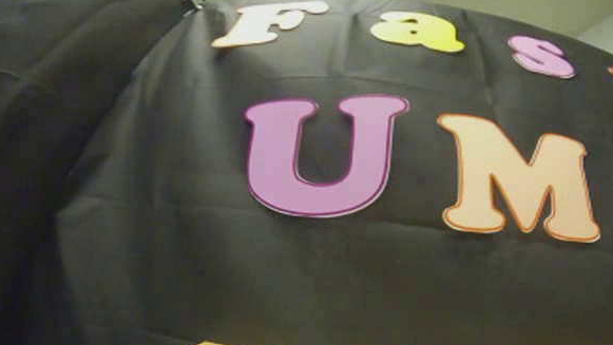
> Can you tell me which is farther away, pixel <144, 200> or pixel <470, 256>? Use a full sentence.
Comparing pixel <144, 200> with pixel <470, 256>, the object at greater depth is pixel <144, 200>.
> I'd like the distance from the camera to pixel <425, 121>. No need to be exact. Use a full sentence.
The distance from the camera to pixel <425, 121> comes out to 59 cm.
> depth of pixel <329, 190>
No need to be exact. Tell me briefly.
The range from the camera to pixel <329, 190> is 56 cm.
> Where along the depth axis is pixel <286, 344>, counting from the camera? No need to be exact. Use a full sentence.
From the look of it, pixel <286, 344> is 50 cm from the camera.
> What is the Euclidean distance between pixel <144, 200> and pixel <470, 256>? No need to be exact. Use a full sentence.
A string stretched from pixel <144, 200> to pixel <470, 256> would measure 61 cm.
